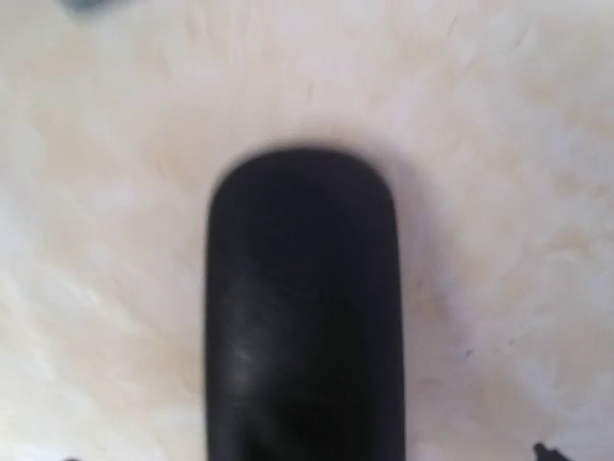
Which one is closer up, the surface at column 316, row 328 or the surface at column 92, row 93?
surface at column 316, row 328
Not the pixel distance, the real one: how far is the surface at column 111, row 114 from the surface at column 92, row 93? Answer in m. Leave out the unit.
0.012
Estimate how far from the lens the surface at column 201, row 253 is. Answer in m. Leave out the unit.
0.169
Checking: how far is the surface at column 111, row 114 from my camera right now? Answer in m. Leave out the unit.
0.173
is the surface at column 560, row 159 further away than 0.4 metres from cam
Return a boolean.
False
Could you estimate how far the surface at column 163, row 420 is from the camera? Answer in m. Leave out the unit.
0.160
depth of the surface at column 149, row 236
Answer in m. Leave out the unit.
0.169
